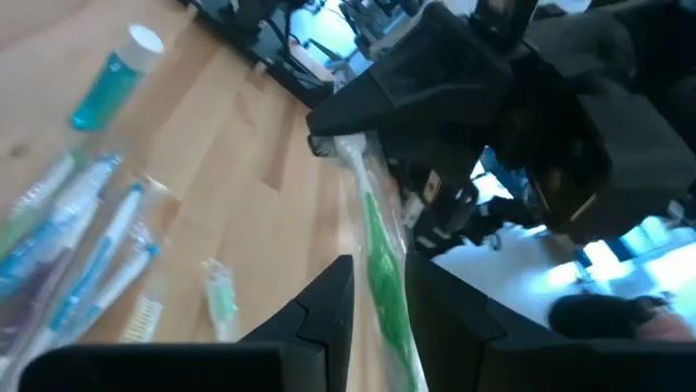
> What's the distance to point x=390, y=93 from the camera position?
about 14.8 centimeters
> What's the range from the camera to point x=624, y=167?
about 12.7 centimeters
> Estimate depth: point x=212, y=76.
about 41.5 centimeters
> How far is point x=296, y=162 from point x=212, y=76?
about 14.0 centimeters
> how far away is point x=282, y=122 from the camera in this shot
about 47.3 centimeters
> Is point x=579, y=27 in excess of 7 centimeters from the lens?
yes
> How far back from the lens is point x=296, y=162?
about 44.6 centimeters
